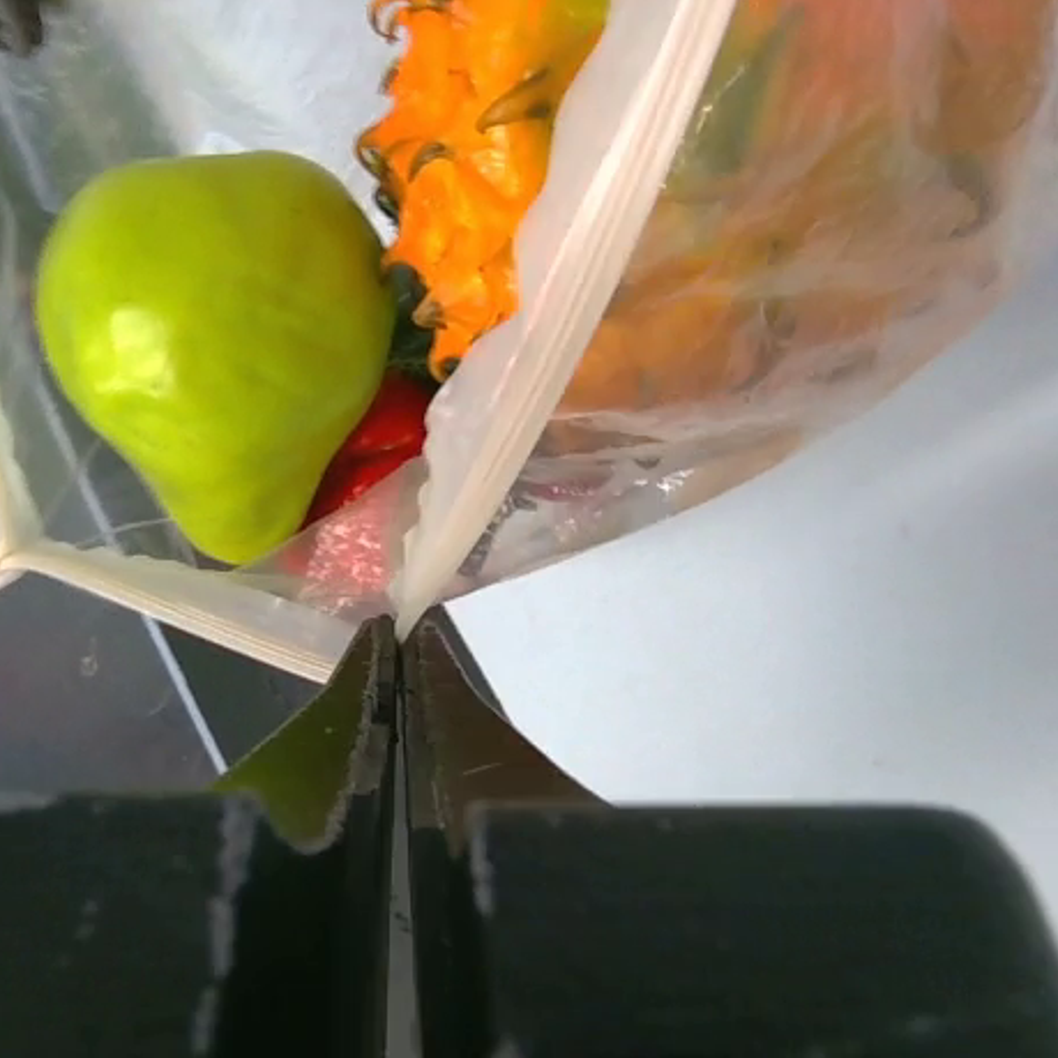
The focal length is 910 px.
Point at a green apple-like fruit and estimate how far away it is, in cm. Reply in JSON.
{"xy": [210, 298], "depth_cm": 16.3}
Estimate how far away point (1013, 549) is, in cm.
25.5
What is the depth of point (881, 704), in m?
0.280
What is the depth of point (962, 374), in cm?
25.8
